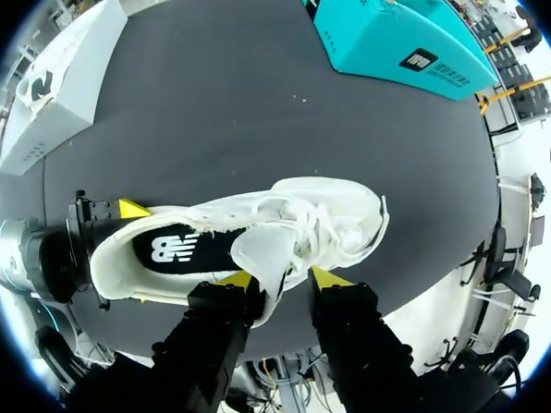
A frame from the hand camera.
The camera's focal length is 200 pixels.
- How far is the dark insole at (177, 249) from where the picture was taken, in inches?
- ~7.0 inches
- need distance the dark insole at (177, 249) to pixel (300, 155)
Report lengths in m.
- ~0.175 metres
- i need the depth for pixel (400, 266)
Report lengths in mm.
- ~255 millimetres
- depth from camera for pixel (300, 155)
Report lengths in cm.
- ~23.1 centimetres
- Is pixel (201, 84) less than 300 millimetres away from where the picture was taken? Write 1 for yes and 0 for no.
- 1
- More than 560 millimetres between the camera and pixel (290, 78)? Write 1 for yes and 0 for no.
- 0
